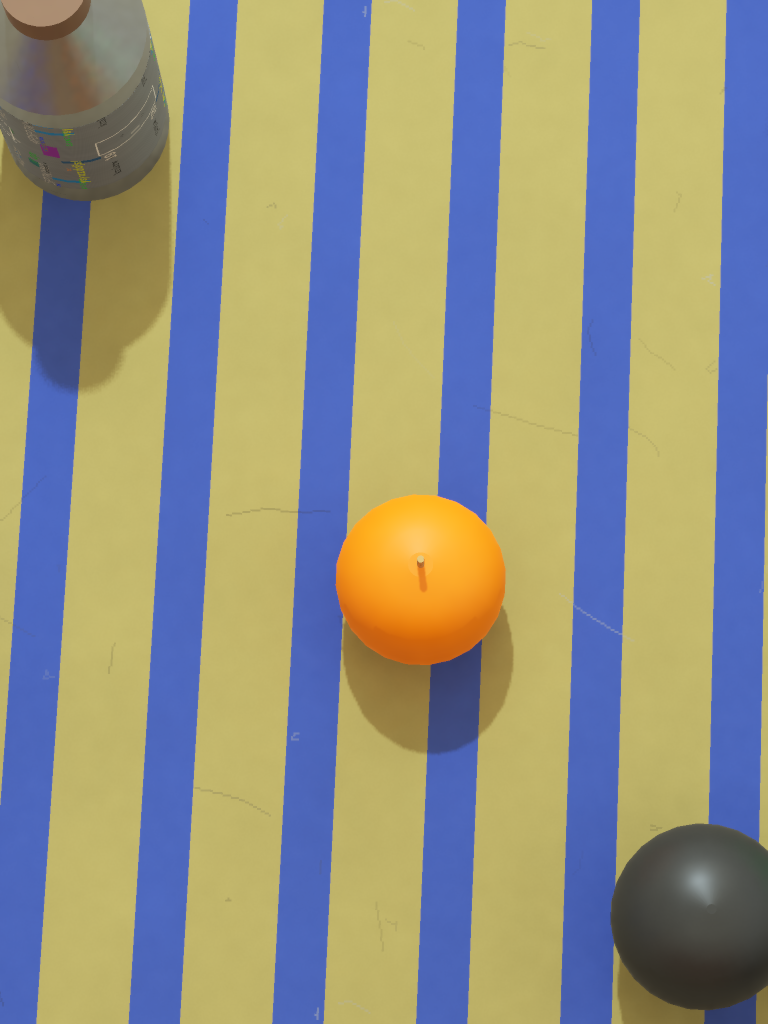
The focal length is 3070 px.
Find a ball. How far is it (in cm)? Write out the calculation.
Location: (695, 916)
Edges: (689, 825), (689, 1008)
Apparent size = 1008 − 825 = 183 px
Actual size ≈ 6.3 cm
Distance from the camera = focal length × actual size ÷ apparent size = 3070 × 6.3 ÷ 183 = 105.7 cm
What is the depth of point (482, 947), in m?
1.104
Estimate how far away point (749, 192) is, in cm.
116.1
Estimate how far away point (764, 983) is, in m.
1.059
